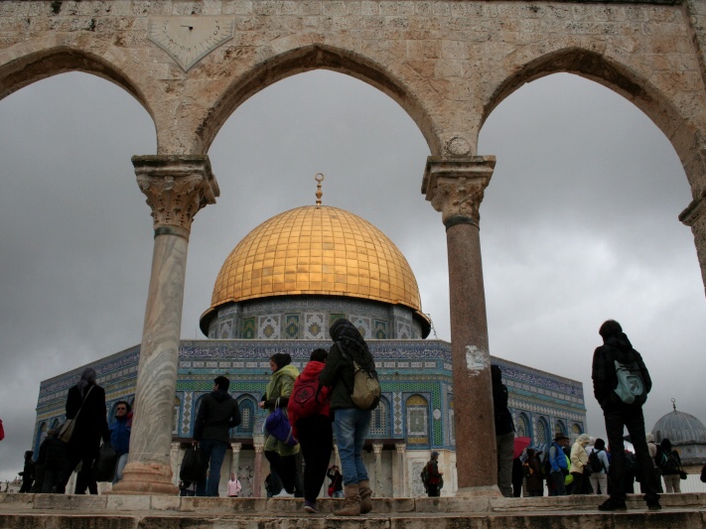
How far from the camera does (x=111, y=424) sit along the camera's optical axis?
6980mm

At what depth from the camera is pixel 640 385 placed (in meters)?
4.58

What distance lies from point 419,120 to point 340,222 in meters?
20.5

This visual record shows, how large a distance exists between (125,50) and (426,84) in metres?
3.42

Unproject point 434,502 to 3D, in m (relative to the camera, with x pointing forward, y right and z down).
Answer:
(5.13, 0.61, 1.78)

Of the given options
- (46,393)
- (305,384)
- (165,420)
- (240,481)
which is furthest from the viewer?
(46,393)

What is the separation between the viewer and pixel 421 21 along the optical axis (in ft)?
26.2

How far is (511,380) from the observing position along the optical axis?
24311 millimetres

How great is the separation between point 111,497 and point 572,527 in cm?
341

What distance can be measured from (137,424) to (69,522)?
102 inches

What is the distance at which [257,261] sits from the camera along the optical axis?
2688cm

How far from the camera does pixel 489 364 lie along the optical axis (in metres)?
6.41

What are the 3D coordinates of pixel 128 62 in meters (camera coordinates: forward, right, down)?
(7.69, -2.52, -2.28)

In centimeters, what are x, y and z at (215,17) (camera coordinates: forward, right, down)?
(800, -160, -289)

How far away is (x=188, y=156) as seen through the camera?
23.5 feet

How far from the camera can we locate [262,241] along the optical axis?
90.6ft

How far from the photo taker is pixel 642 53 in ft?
26.1

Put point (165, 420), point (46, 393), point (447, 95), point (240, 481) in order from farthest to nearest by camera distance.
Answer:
point (46, 393) > point (240, 481) > point (447, 95) > point (165, 420)

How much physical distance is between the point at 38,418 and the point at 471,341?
24190mm

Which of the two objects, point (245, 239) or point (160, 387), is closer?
point (160, 387)

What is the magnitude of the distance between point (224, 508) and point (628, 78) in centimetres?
639

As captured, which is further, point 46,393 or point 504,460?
point 46,393

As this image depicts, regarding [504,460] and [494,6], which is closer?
[504,460]
